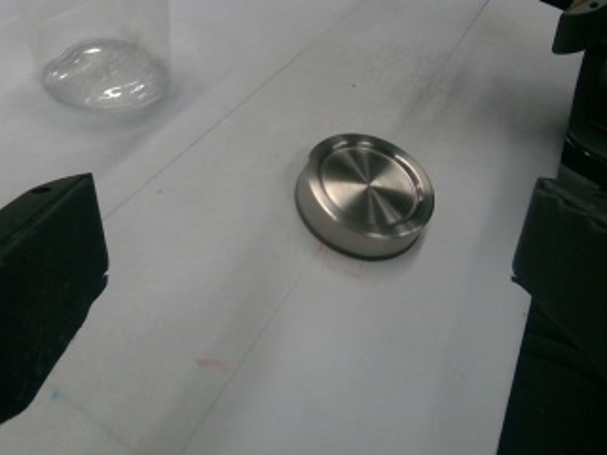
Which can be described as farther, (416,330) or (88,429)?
(416,330)

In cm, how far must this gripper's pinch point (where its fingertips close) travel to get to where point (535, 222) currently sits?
5.2

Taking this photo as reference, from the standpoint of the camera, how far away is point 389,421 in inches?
6.66

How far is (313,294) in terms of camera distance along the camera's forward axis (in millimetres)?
194

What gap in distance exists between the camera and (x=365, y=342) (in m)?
0.187

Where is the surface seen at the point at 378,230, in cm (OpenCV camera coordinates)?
(3.6, 0.1, 20.2)

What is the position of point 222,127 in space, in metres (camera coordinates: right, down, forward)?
(-0.048, -0.059, 0.244)

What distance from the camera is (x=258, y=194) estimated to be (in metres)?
0.221

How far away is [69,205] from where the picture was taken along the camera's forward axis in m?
0.073

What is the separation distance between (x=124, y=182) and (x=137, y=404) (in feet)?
0.356

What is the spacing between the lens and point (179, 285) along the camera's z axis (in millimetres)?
181

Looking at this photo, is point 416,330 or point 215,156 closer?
point 416,330

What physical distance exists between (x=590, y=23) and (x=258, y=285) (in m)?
0.195

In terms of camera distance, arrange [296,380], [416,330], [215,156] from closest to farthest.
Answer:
[296,380] < [416,330] < [215,156]

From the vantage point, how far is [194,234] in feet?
0.648

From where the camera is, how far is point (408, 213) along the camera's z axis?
21.4cm

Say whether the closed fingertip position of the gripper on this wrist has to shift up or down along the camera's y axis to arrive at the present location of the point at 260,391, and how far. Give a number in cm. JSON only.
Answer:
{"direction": "down", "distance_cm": 7.0}

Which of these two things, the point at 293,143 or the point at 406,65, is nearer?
the point at 293,143

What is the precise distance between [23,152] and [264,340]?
0.504 feet

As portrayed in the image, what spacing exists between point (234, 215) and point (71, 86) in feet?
0.420

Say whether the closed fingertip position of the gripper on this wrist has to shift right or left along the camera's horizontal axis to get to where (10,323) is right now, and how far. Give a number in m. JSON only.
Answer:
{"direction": "left", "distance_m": 0.044}

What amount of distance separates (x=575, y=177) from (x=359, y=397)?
0.239 m

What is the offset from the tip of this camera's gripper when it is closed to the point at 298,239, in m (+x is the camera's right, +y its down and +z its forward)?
(-0.002, 0.011, 0.102)

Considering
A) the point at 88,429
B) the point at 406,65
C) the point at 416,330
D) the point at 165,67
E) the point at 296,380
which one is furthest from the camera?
the point at 406,65

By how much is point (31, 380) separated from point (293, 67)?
27.2 centimetres

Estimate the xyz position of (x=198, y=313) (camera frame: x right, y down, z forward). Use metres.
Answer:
(-0.046, 0.037, 0.175)

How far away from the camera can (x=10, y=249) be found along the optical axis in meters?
0.059
